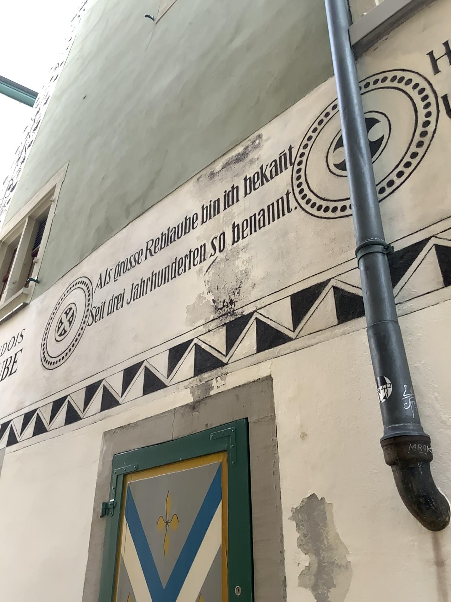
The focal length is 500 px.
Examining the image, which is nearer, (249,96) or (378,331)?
(378,331)

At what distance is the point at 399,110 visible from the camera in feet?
6.68

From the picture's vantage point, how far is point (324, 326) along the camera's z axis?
6.28ft

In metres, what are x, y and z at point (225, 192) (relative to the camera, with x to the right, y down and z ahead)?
(0.01, -0.56, 2.76)

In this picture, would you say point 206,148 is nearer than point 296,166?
No

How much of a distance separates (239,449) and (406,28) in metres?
1.92

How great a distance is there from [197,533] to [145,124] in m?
3.26

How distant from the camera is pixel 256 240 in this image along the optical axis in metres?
2.42

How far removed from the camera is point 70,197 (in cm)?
499

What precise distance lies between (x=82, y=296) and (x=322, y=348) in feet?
7.33

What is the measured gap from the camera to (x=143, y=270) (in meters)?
3.10

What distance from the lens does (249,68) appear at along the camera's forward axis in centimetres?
312

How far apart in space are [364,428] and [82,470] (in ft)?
5.85

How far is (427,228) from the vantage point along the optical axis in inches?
69.6

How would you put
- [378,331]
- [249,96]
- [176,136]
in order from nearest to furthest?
[378,331] → [249,96] → [176,136]

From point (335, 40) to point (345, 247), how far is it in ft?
3.43

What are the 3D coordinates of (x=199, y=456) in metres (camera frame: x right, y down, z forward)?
(-0.11, 0.69, 2.15)

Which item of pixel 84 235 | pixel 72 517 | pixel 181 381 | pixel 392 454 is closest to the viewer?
pixel 392 454

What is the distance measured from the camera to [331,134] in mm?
2314

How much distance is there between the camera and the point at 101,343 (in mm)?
3166

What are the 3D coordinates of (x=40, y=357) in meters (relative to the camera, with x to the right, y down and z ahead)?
(-1.39, 0.47, 3.79)

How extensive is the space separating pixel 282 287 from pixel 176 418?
81 cm
